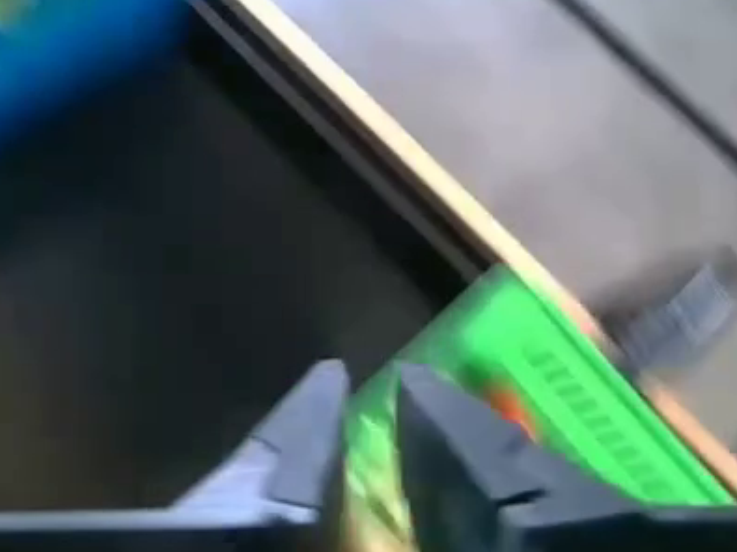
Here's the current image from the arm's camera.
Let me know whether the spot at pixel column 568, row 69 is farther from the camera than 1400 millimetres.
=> no
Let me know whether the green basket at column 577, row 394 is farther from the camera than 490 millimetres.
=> no
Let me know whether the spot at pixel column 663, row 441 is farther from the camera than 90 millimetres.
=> yes
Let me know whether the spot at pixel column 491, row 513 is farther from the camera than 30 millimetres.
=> yes
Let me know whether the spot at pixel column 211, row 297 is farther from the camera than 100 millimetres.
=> yes
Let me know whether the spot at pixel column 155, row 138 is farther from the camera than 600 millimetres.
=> no
